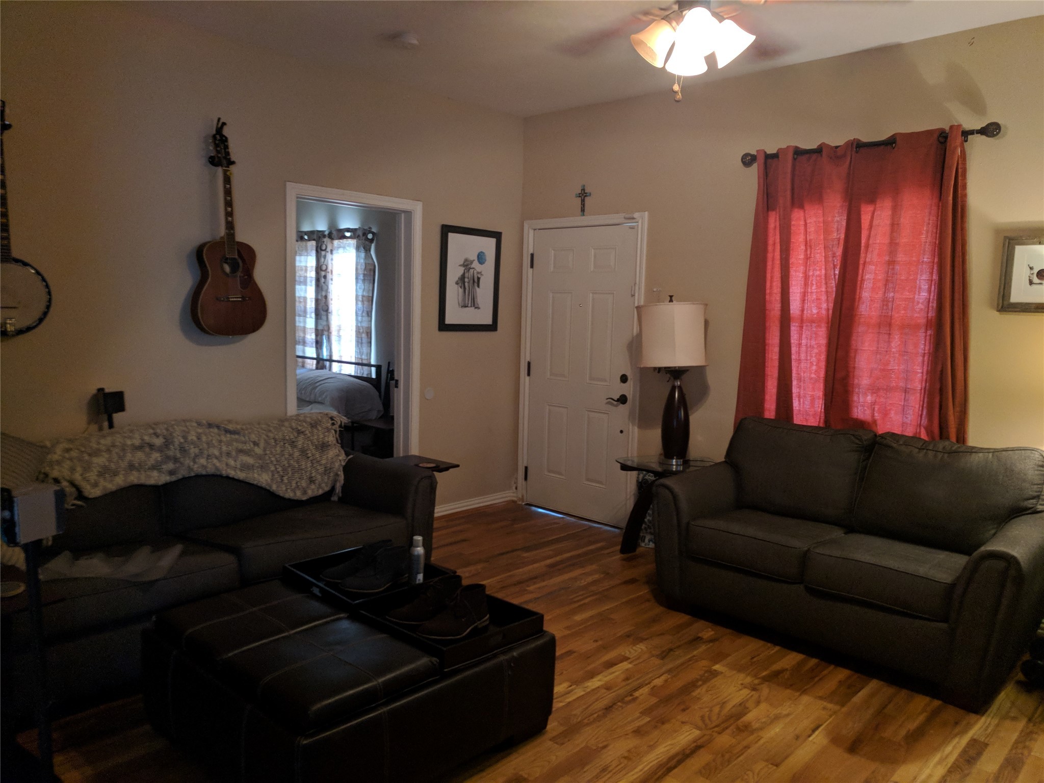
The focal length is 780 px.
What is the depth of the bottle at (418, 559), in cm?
308.7
